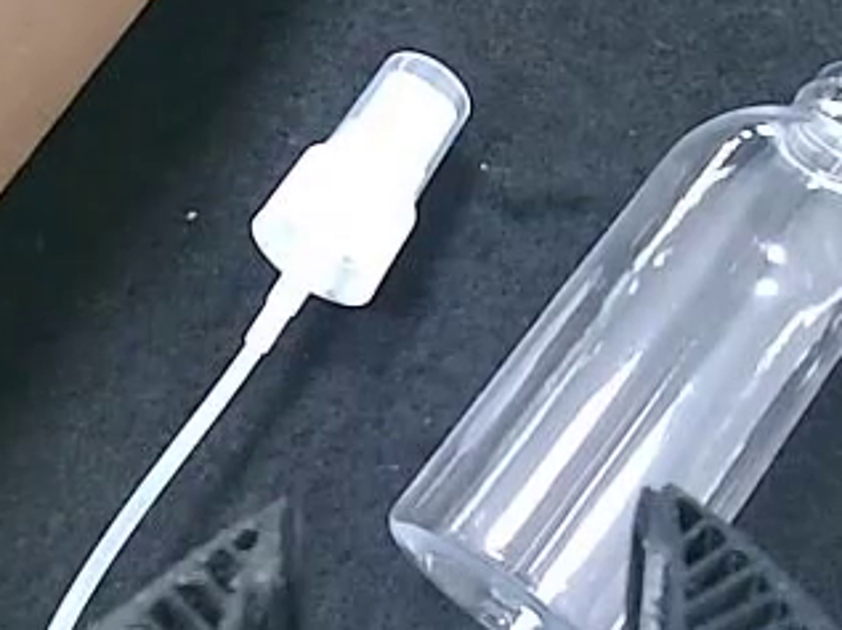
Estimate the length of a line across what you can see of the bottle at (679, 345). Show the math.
Physical size: about 4.4 cm
Endpoints: (573, 274), (794, 422)
Size in the image = sqrt((794 - 573)^2 + (422 - 274)^2) = 266 px
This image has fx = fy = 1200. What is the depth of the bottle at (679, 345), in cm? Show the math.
Distance = focal length * physical size / size in the image = 1200 * 4.4 / 266 = 19.8 cm
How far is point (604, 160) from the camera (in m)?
0.217
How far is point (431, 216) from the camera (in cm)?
21.3
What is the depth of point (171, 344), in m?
0.203
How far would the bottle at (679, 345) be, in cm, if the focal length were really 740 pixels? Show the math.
Distance = focal length * physical size / size in the image = 740 * 4.4 / 266 = 12.2 cm
